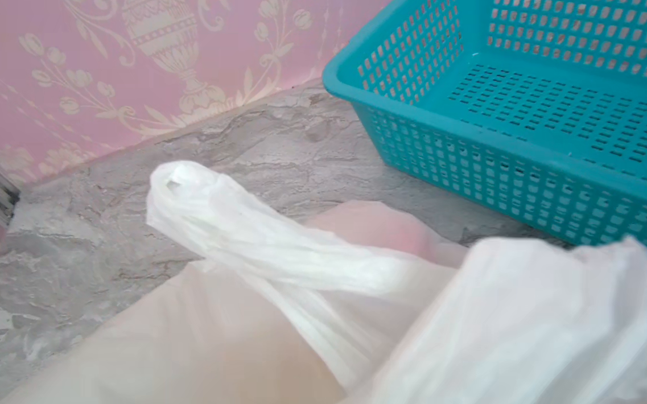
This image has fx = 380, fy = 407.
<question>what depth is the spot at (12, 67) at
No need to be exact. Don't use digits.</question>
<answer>forty-nine centimetres</answer>
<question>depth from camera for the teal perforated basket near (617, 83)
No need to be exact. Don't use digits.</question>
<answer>forty-one centimetres</answer>
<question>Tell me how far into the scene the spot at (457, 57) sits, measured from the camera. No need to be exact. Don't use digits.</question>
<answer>forty-eight centimetres</answer>
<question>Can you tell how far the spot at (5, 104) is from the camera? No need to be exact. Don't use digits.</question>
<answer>fifty-one centimetres</answer>
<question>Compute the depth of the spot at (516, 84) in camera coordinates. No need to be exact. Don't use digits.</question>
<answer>forty-five centimetres</answer>
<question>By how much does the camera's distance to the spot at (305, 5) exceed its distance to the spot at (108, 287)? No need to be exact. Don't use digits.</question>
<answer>eleven centimetres</answer>
